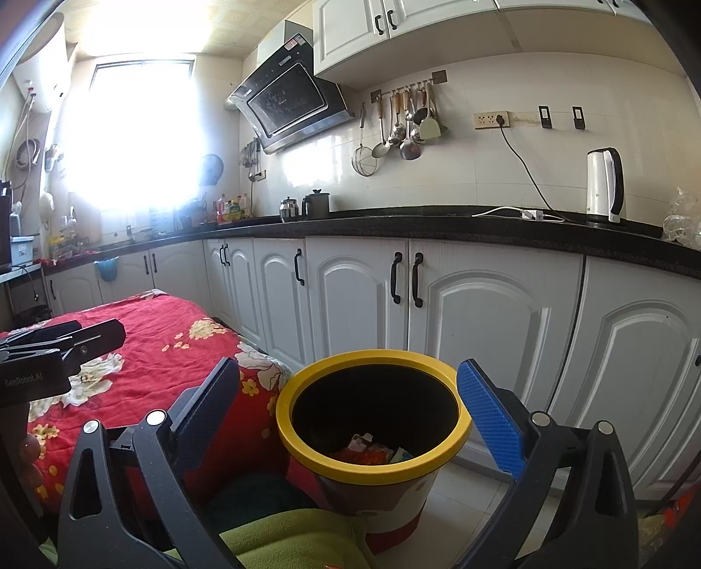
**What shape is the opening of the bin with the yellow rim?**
Round

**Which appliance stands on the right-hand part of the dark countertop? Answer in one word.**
Kettle

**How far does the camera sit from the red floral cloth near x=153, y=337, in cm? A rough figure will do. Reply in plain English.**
Maybe 41 cm.

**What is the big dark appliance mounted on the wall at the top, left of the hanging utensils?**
It is a range hood.

